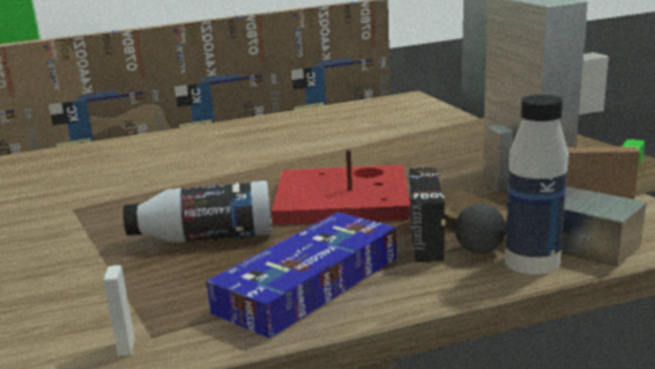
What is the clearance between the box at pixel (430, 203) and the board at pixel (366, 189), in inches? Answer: 0.2 in.
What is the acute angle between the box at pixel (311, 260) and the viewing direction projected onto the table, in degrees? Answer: 41°.
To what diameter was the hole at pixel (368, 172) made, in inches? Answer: 1.3 in.
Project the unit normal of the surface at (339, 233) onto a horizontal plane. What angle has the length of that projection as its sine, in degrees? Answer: 0°.
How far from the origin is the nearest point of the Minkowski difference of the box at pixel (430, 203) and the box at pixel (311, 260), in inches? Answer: 0.6 in.
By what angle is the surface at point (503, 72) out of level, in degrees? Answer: 90°.
